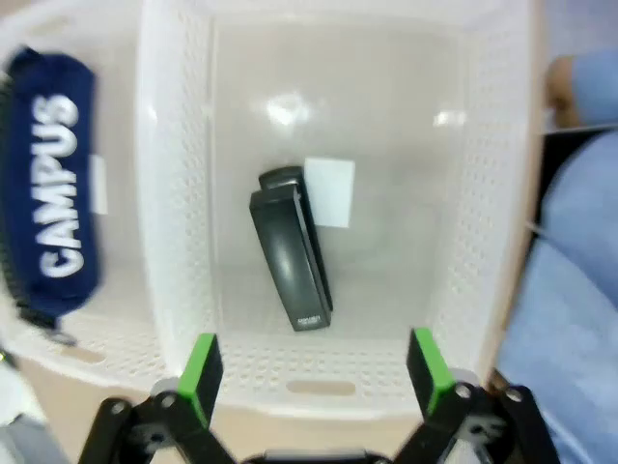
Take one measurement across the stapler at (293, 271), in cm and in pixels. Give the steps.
True span: about 11.7 cm
Opposite edges: (271, 170), (307, 330)
Span in the image = sqrt((307 - 271)^2 + (330 - 170)^2) = 164 px
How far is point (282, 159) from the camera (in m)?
0.25
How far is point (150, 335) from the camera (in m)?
0.29
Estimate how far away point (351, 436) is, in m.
0.33
